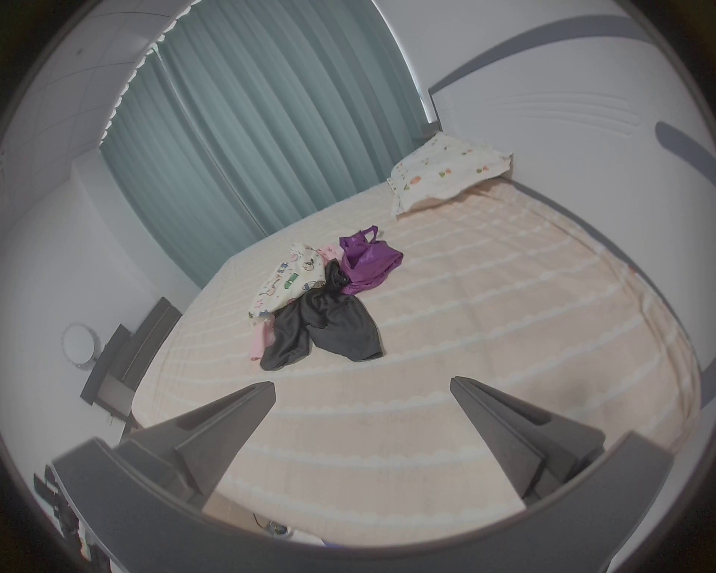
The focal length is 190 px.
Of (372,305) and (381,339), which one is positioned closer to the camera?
(381,339)

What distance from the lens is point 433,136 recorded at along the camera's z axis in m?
0.957

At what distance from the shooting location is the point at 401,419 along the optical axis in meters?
0.229

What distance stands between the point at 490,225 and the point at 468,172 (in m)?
0.241

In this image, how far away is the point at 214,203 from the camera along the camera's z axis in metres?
1.557

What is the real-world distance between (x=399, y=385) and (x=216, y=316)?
2.860ft

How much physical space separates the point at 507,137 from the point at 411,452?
2.656 ft

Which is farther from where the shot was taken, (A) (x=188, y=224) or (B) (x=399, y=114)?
(A) (x=188, y=224)

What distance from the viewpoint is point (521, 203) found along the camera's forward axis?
41.9 centimetres

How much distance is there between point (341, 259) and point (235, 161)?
1644mm

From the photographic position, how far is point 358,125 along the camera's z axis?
1.168 metres

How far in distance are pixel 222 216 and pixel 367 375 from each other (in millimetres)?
2144

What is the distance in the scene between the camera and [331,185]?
1486mm

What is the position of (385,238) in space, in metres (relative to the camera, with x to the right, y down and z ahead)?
(0.087, -0.152, 0.594)

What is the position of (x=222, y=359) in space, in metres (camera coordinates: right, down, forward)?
(-0.425, 0.224, 0.506)

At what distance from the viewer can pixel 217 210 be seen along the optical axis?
5.274 ft

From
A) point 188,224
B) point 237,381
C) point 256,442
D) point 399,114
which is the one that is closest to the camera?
point 256,442

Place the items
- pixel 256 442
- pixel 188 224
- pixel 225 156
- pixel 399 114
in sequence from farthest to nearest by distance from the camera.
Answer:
pixel 188 224, pixel 225 156, pixel 399 114, pixel 256 442

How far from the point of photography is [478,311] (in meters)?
0.295

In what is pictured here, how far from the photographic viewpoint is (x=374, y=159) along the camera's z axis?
52.73 inches

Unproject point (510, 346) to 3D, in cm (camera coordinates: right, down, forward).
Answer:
(22.3, 8.7, 22.9)

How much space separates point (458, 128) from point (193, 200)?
7.693 feet

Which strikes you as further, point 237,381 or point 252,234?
point 252,234
